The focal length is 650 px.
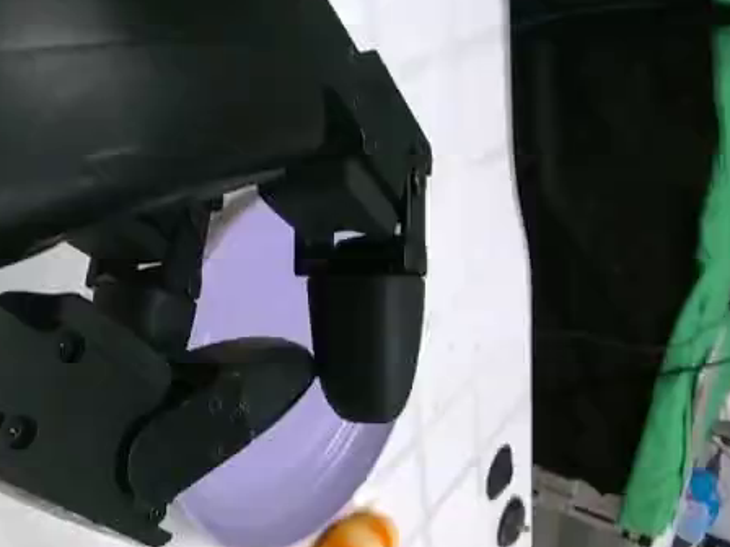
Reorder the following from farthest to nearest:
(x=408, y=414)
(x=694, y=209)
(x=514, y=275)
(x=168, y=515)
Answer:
(x=694, y=209) → (x=514, y=275) → (x=408, y=414) → (x=168, y=515)

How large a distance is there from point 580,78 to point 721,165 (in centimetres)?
20.2

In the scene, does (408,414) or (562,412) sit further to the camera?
(562,412)

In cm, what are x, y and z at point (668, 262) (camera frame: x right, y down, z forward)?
(38.7, -1.3, 83.8)

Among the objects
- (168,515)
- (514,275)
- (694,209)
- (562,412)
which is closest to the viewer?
(168,515)

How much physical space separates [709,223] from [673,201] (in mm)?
50

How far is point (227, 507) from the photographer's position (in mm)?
319

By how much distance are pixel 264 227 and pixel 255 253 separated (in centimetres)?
1.4

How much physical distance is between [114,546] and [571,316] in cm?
77.5

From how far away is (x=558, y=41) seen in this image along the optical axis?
0.86 meters

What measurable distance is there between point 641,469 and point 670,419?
85mm

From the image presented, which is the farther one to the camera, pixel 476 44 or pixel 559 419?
pixel 559 419

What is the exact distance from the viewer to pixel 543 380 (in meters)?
0.98

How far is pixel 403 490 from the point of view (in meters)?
0.48

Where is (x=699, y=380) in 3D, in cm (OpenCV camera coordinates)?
(47.1, 15.2, 91.3)

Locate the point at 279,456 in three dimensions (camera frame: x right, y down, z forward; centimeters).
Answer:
(-4.8, 10.3, 35.1)

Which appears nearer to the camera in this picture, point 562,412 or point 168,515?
point 168,515

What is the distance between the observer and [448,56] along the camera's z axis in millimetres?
449

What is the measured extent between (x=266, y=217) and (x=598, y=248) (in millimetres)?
675

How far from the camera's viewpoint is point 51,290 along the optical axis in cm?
23.5

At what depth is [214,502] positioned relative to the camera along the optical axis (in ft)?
1.02

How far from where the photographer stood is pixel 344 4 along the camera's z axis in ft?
1.16

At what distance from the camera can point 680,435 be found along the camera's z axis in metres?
0.88
